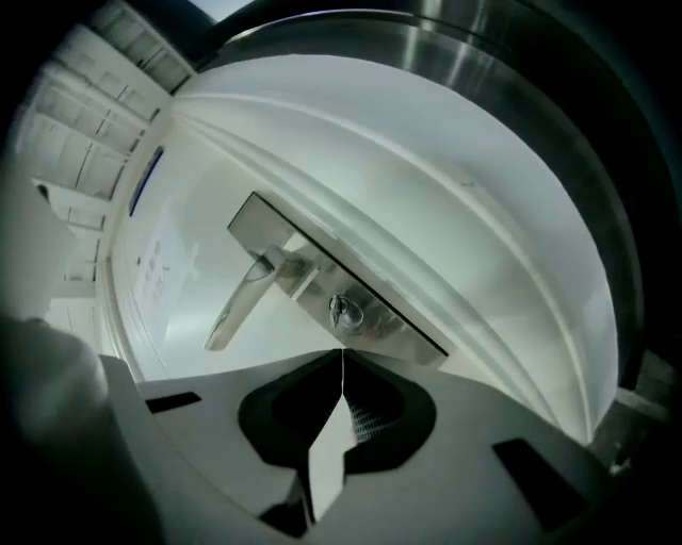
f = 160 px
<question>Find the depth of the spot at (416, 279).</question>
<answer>14.0 centimetres</answer>
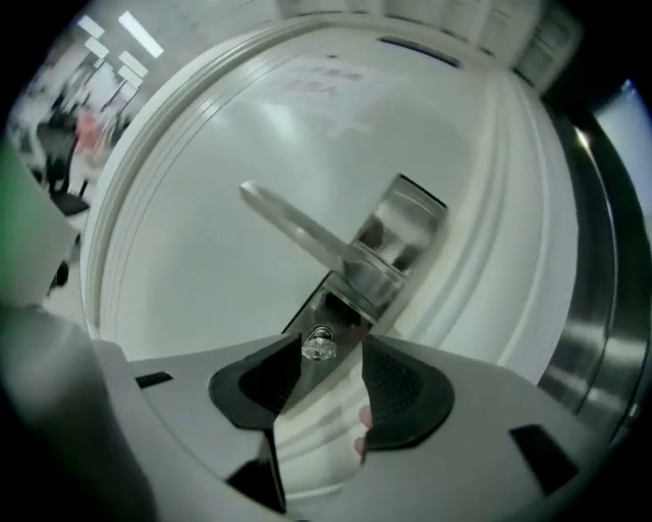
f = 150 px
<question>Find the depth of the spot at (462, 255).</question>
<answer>12.0 centimetres</answer>
